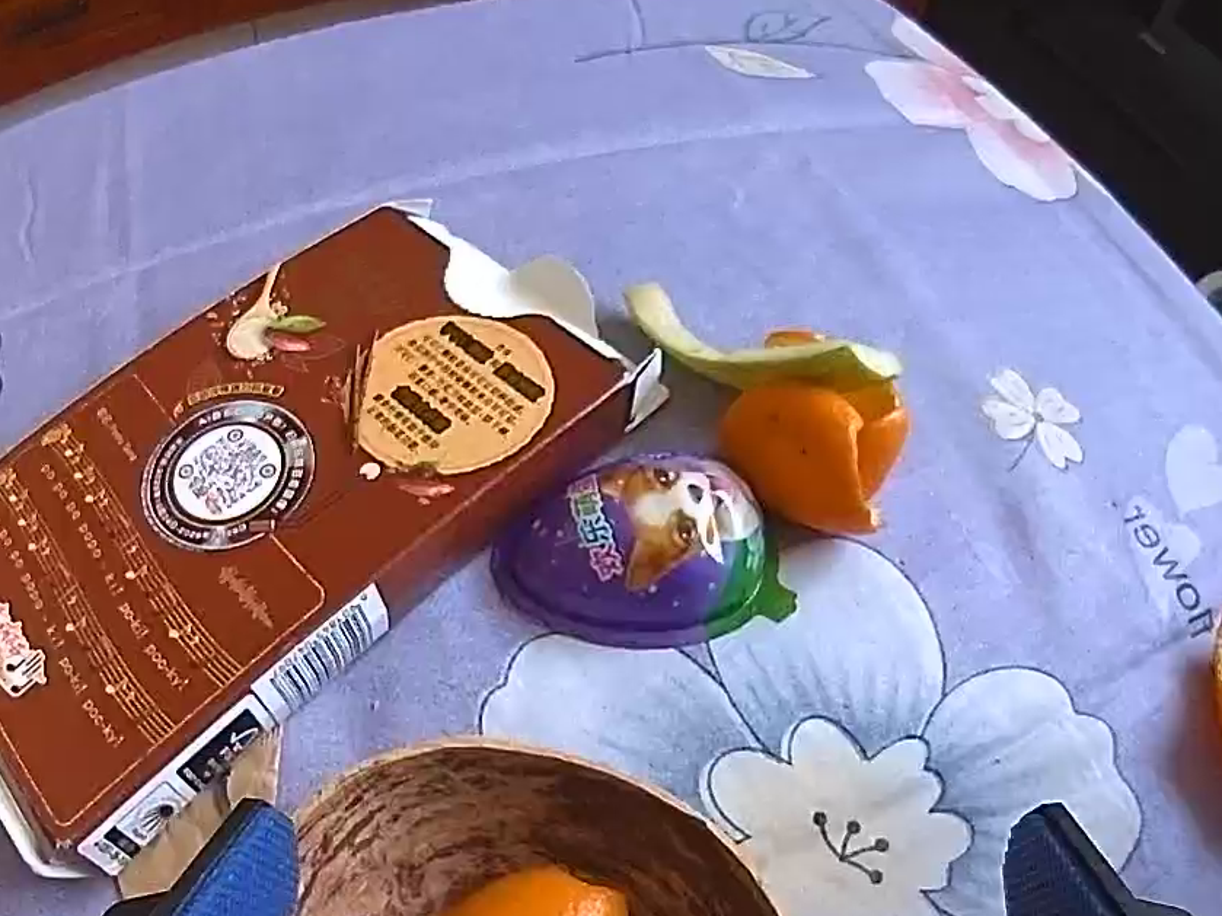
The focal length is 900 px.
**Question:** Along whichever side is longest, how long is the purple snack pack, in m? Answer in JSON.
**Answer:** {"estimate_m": 0.064}

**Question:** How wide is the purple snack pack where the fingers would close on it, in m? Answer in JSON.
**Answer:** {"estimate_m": 0.045}

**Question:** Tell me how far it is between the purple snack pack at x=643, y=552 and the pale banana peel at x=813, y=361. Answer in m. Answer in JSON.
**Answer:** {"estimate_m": 0.065}

